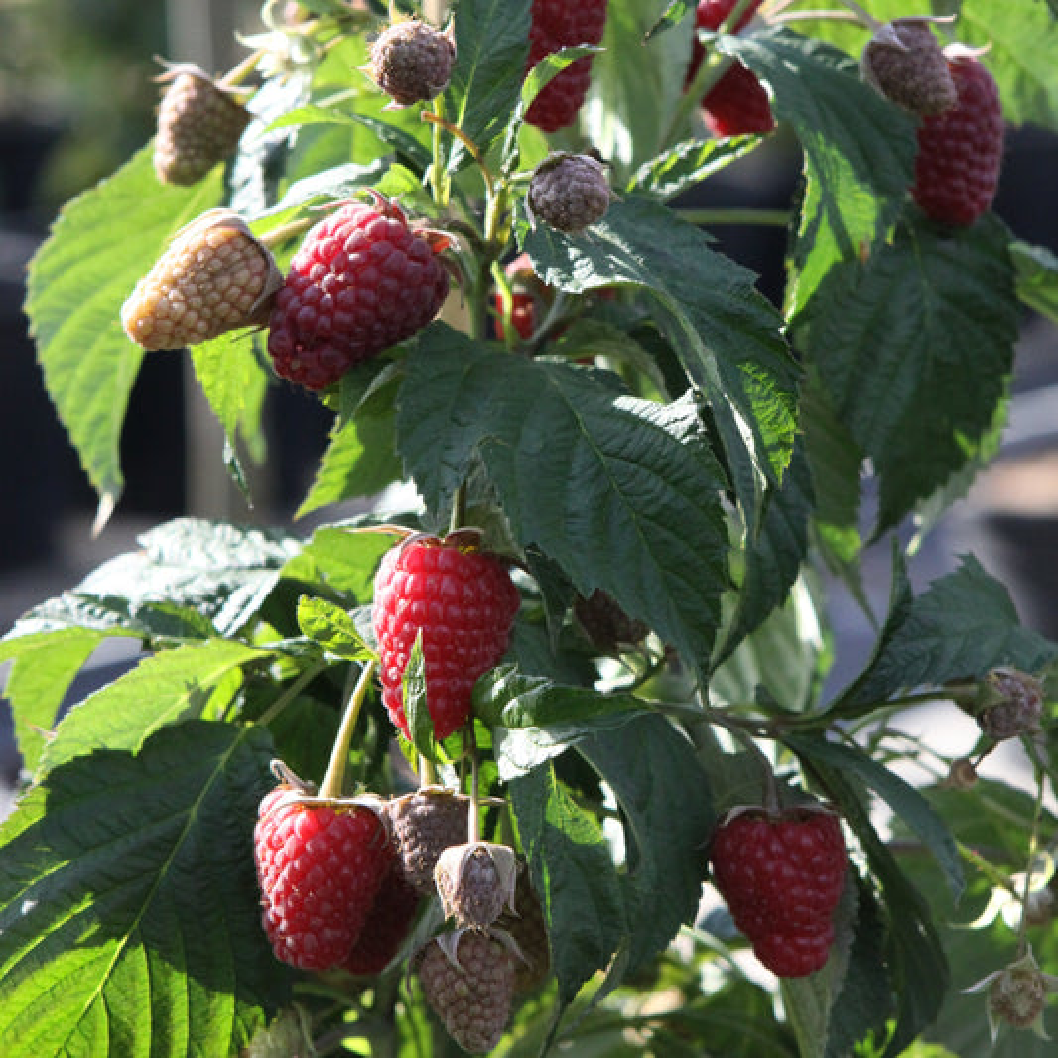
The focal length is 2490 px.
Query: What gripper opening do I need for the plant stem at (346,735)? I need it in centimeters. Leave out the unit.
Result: 0.2
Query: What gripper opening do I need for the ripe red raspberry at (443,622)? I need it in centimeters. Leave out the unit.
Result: 1.9
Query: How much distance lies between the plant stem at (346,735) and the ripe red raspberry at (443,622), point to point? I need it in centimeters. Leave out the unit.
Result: 3.3
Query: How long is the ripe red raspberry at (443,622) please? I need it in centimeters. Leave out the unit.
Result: 2.7
